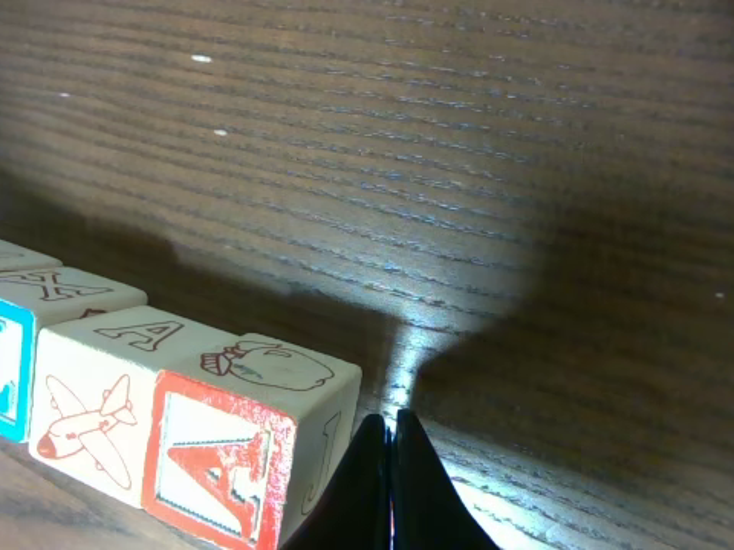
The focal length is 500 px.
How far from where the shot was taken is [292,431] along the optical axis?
84 millimetres

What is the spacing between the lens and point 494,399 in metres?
0.099

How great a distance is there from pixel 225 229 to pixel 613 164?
8.4cm

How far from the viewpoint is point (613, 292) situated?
0.089 meters

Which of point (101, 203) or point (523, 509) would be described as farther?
point (101, 203)

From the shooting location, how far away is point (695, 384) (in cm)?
8.6

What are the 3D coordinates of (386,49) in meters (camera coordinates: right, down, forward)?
(0.004, -0.045, 0.099)

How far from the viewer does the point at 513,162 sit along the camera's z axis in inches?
3.67

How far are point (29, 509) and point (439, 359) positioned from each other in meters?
0.140

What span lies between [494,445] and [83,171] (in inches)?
4.79

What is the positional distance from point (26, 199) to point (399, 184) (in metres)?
0.109

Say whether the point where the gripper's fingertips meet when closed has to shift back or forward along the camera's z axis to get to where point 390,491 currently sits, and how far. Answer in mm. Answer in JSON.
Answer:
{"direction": "back", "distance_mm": 17}

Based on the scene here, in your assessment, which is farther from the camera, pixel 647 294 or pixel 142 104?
pixel 142 104

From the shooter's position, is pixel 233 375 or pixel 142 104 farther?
pixel 142 104

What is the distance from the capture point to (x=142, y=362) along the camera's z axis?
9.4 centimetres

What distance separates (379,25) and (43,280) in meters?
0.097

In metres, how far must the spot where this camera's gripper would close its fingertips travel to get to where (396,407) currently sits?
0.014

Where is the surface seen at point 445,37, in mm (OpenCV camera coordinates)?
(15, -46, 95)

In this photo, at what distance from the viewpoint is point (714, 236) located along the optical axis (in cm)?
8.3

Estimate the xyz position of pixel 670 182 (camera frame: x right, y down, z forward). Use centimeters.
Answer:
(5.3, -1.6, 8.4)

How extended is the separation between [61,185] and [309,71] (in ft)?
0.256

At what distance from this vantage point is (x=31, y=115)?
136 millimetres

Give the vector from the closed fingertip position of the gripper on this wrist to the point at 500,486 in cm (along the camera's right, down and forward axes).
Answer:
(2.5, 0.9, 0.6)

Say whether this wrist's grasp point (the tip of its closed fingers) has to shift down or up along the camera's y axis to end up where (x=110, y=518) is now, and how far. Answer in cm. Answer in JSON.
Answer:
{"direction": "down", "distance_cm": 3.5}

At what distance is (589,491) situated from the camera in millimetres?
94
